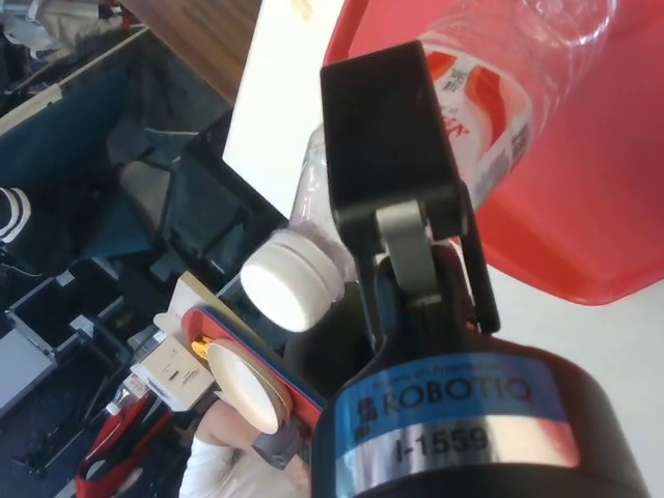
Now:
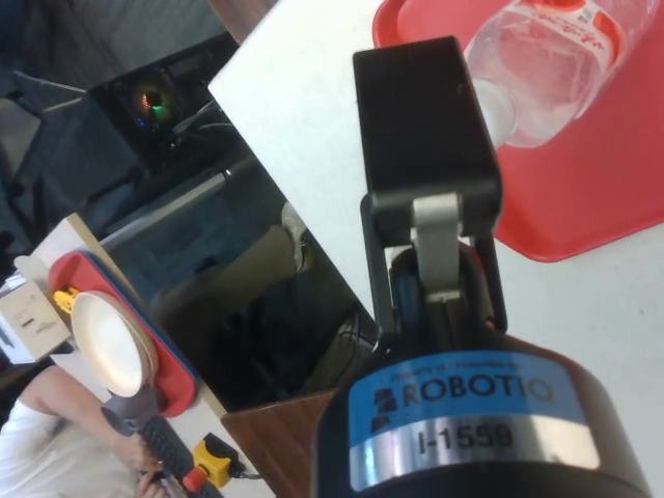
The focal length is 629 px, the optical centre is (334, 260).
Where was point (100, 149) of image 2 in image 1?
[208, 198]
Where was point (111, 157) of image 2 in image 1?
[219, 203]
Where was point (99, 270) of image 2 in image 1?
[217, 322]
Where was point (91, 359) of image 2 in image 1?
[236, 400]
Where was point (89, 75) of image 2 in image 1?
[205, 117]
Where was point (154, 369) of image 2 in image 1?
[288, 408]
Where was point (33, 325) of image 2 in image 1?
[179, 376]
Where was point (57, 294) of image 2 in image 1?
[193, 344]
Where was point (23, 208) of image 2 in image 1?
[185, 246]
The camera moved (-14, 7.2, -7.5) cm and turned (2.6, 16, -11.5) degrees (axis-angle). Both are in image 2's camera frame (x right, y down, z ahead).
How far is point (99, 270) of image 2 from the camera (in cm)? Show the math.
Match in image 1: (217, 322)
Lens distortion: small
Corrected for the turn = (217, 322) rotated by (-2.6, -16, 11.5) degrees = (5, 313)
Parallax in x = 5 − 99 = -94 px
Pixels from centre = 5 − 334 = -329 px
Depth = (focal length × move right − pixels from centre × move ahead) / parallax = (629 × (-14) − (-329) × (-7.5)) / (-94) = (-8806 − 2467.5) / (-94) = -11273.5 / (-94) = 119.9 cm
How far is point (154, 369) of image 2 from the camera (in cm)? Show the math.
Match in image 1: (288, 408)
Lens distortion: small
Corrected for the turn = (288, 408) rotated by (-2.6, -16, 11.5) degrees = (67, 418)
Parallax in x = 67 − 154 = -87 px
Pixels from centre = 67 − 334 = -267 px
Depth = (focal length × move right − pixels from centre × move ahead) / parallax = (629 × (-14) − (-267) × (-7.5)) / (-87) = (-8806 − 2002.5) / (-87) = -10808.5 / (-87) = 124.2 cm
